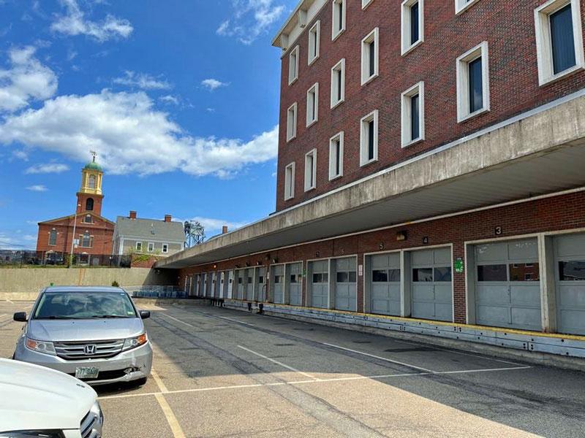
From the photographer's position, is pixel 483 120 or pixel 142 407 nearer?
pixel 142 407

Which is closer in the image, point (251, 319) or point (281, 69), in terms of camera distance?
point (251, 319)

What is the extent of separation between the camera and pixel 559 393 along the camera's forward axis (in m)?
7.58

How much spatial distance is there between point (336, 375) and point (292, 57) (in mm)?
26290

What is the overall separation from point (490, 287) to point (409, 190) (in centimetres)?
442

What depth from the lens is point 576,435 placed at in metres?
5.29

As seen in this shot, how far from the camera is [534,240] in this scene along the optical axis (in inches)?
475

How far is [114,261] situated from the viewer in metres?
59.2

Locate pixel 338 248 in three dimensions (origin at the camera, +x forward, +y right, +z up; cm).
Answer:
(2144, 221, -141)

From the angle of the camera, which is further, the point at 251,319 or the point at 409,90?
the point at 251,319

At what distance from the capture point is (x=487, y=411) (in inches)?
248

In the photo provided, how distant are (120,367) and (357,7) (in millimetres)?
21151

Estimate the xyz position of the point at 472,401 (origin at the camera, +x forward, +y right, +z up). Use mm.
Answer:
(6824, 2725, -2780)

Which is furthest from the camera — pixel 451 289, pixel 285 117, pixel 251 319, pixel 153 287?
pixel 153 287

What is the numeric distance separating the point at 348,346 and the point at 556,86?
911 centimetres

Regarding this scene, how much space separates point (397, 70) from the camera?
61.3 feet

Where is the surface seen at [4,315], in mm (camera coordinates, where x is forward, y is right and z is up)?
(23562, -15080, -5078)

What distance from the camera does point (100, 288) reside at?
8906 millimetres

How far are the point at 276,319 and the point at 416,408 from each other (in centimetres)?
1854

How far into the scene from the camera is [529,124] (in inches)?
332

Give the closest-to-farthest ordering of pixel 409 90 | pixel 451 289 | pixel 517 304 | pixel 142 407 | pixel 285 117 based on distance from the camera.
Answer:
pixel 142 407 < pixel 517 304 < pixel 451 289 < pixel 409 90 < pixel 285 117

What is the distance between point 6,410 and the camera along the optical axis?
2957 mm

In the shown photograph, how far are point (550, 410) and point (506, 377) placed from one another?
2.63 m
